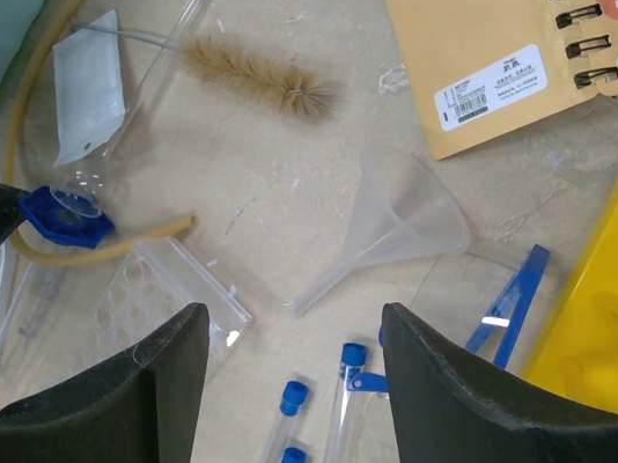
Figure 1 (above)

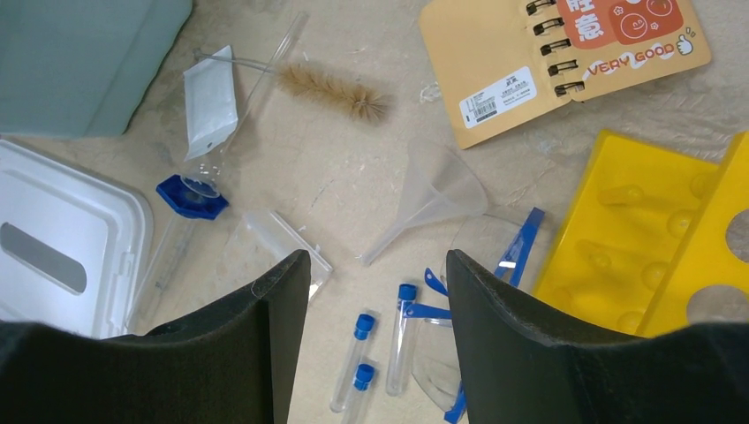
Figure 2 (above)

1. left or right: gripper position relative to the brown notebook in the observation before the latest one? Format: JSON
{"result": "left"}
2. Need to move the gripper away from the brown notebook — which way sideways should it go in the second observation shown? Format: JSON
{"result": "left"}
